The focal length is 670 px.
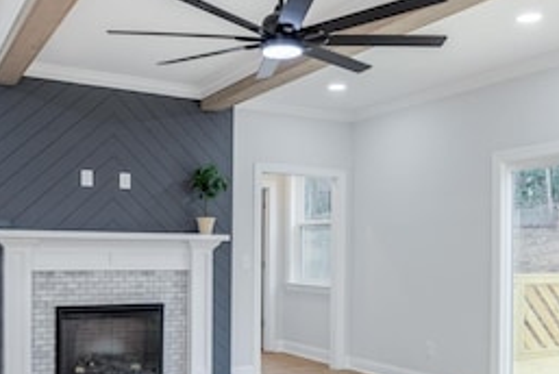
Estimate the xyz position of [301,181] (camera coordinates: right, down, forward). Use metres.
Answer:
(0.26, -0.05, 8.10)

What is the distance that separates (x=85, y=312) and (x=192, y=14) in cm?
269

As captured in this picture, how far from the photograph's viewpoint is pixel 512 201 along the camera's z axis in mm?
5411

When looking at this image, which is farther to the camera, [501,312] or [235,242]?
[235,242]

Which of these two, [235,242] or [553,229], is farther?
[235,242]

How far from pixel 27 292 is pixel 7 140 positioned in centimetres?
122

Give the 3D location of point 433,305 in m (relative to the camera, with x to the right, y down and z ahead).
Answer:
(1.36, 1.06, 5.88)

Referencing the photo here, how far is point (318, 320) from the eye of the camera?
24.6ft

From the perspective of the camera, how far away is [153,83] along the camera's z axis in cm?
586

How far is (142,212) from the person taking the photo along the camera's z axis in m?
5.84

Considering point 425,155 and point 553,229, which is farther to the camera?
point 425,155

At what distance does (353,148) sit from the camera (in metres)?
7.02

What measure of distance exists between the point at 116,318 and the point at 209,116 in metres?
2.01

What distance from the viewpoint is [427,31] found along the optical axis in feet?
14.9

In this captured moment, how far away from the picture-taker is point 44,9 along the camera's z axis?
3683 millimetres

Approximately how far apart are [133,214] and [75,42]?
5.26 ft

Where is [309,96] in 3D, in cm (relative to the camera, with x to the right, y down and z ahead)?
(28, -81, 628)

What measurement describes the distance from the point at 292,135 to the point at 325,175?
54cm

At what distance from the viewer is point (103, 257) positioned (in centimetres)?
555

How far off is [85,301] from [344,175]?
2.92 m

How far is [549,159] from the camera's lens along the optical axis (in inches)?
201
